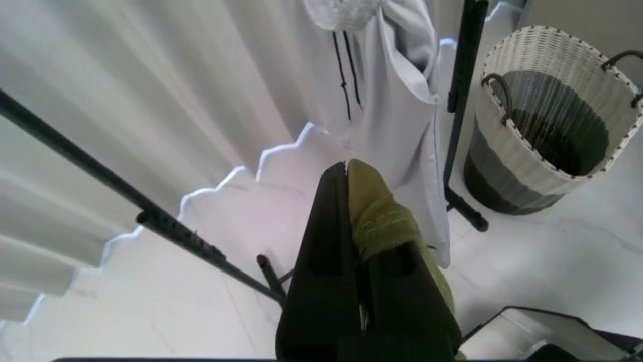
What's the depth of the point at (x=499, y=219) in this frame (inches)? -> About 44.3 in.
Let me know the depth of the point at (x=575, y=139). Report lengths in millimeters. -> Close to 1023 mm.
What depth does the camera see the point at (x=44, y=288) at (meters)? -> The depth is 1.252 m.
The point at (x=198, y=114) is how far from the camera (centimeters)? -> I'd say 116.4 cm.
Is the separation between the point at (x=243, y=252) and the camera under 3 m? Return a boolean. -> True
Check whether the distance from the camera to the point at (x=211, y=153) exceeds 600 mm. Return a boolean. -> True
